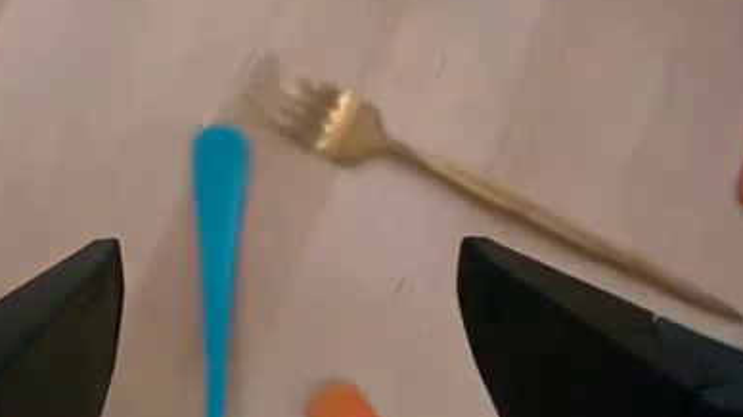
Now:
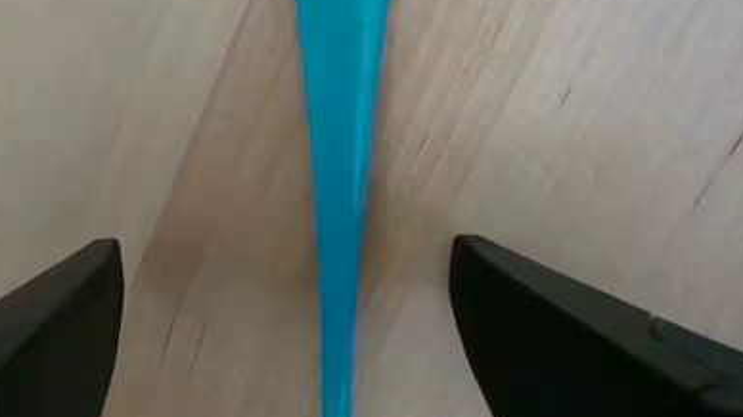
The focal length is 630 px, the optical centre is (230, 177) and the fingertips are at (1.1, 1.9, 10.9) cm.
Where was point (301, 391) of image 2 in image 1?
[195, 411]
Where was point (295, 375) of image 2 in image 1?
[192, 402]
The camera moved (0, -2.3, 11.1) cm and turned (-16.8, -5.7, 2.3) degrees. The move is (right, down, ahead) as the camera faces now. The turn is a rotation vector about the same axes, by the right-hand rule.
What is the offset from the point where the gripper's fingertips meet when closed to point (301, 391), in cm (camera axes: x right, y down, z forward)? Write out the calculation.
In image 1: (195, 411)
Lens distortion: small
With the camera's turn undone = (195, 411) rotated by (16.8, 5.7, -2.3) degrees = (264, 216)
Disparity in y = 216 - 391 = -175 px
Pixels from centre = 216 - 177 = 39 px
Depth = (focal length × move down - pixels from centre × move ahead) / disparity = (630 × (-2.3) - 39 × 11.1) / (-175) = (-1449 - 432.9) / (-175) = -1881.9 / (-175) = 10.8 cm
Right of the camera = (x - centre x) × depth / focal length = (301 - 230) × 10.8 / 630 = 1.2 cm
Down from the camera = (y - centre y) × depth / focal length = (391 - 177) × 10.8 / 630 = 3.7 cm
Offset = (right, down, depth) - fingertips = (1.2, 3.7, 10.8) - (1.1, 1.9, 10.9) = (0.1, 1.8, -0.1) cm
Would closing now pinch that exact spot? maybe
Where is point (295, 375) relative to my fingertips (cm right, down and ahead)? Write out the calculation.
In image 1: (192, 402)
Lens distortion: small
With the camera's turn undone = (192, 402) rotated by (16.8, 5.7, -2.3) degrees = (260, 208)
Disparity in y = 208 - 375 = -167 px
Pixels from centre = 208 - 177 = 31 px
Depth = (focal length × move down - pixels from centre × move ahead) / disparity = (630 × (-2.3) - 31 × 11.1) / (-167) = (-1449 - 344.1) / (-167) = -1793.1 / (-167) = 10.7 cm
Right of the camera = (x - centre x) × depth / focal length = (295 - 230) × 10.7 / 630 = 1.1 cm
Down from the camera = (y - centre y) × depth / focal length = (375 - 177) × 10.7 / 630 = 3.4 cm
Offset = (right, down, depth) - fingertips = (1.1, 3.4, 10.7) - (1.1, 1.9, 10.9) = (0.0, 1.5, -0.2) cm
Would closing now pinch that exact spot? maybe
